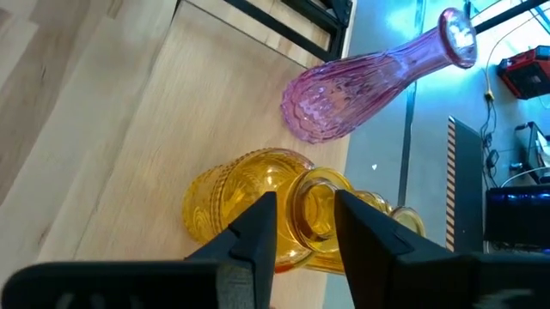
To reach the pink faceted vase at (342, 90), the hand has to go right.
The approach depth from the fingertips to the pink faceted vase at (342, 90) is about 0.121 m.
Along the gripper's pointing direction, the amber vase at (276, 170) lies ahead of the fingertips by 0.038 m.
